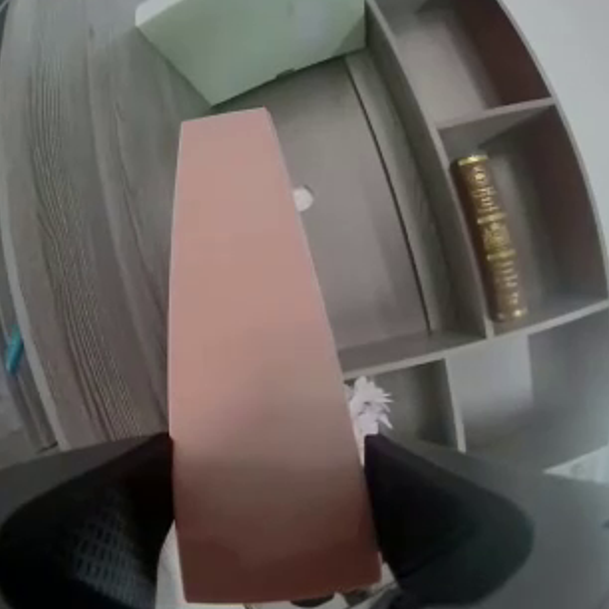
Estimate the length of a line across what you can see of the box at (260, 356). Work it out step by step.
Physical size ≈ 5.8 cm
Opposite edges: (168, 370), (336, 346)
Apparent size = √((336 - 168)² + (370 - 346)²) = 170 px
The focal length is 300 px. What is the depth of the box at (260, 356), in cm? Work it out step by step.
Distance from the camera = focal length × physical size / apparent size = 300 × 5.8 / 170 = 10.2 cm
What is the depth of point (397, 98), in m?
0.43
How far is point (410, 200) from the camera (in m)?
0.47
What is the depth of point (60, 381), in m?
0.16
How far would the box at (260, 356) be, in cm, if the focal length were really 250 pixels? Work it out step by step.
Distance from the camera = focal length × physical size / apparent size = 250 × 5.8 / 170 = 8.5 cm
